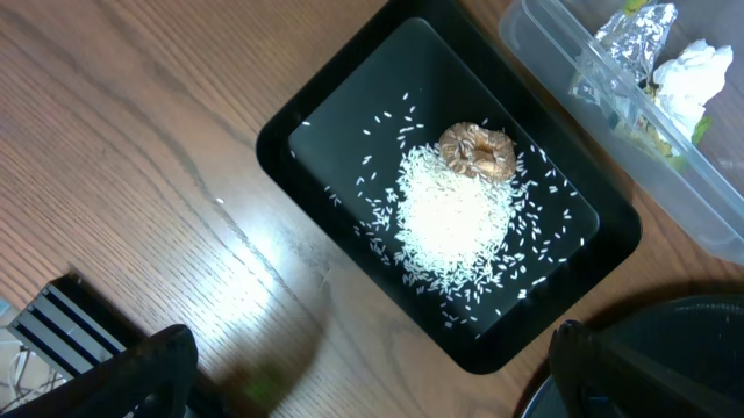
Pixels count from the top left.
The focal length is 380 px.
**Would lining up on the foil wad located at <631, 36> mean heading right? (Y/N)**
Y

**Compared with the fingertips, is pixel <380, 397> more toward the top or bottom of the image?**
bottom

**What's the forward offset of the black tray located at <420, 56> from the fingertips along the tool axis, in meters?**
0.264 m

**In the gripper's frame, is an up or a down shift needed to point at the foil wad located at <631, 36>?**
up

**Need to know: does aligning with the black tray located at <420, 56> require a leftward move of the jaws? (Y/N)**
N

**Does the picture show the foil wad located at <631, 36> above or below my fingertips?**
above

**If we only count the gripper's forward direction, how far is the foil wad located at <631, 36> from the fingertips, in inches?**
9.8 in

